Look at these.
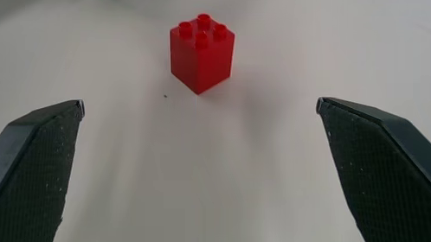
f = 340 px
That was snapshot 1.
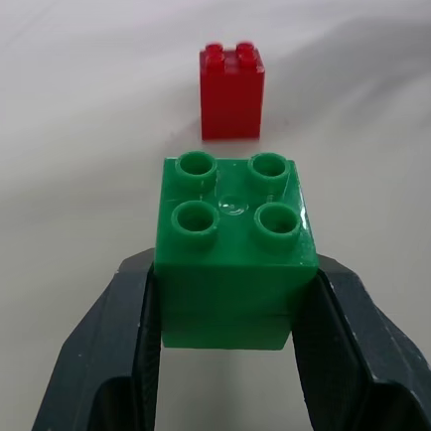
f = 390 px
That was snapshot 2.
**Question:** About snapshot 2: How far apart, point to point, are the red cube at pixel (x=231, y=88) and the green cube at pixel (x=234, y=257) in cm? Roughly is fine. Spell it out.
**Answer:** Fifteen centimetres.

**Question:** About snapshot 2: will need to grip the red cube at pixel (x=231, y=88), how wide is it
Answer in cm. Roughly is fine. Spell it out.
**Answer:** Three centimetres.

